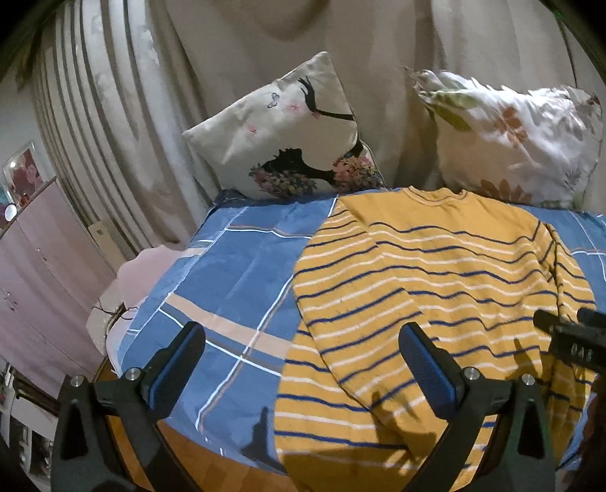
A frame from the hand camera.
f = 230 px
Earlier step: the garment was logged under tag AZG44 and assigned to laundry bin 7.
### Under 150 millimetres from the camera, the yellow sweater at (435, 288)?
no

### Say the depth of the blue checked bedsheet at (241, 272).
~387 millimetres

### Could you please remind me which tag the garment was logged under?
The garment was logged under tag AZG44.

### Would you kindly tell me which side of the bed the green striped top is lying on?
The striped top is actually mustard yellow rather than green, and it lies on the right side of the bed in this view.

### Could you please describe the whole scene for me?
This is a bedroom seen from just behind a dark gripper, with a bed covered in a blue patterned sheet. A striped long-sleeved top is spread out on the bed, and two decorated pillows rest at the far end in front of pale curtains. A pinkish cabinet stands on the left, and part of another dark device shows at the right edge.

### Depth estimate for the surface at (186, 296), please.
~381 millimetres

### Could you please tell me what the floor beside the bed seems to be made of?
The floor seems to be made of wood, or of a material with a wood-like finish.

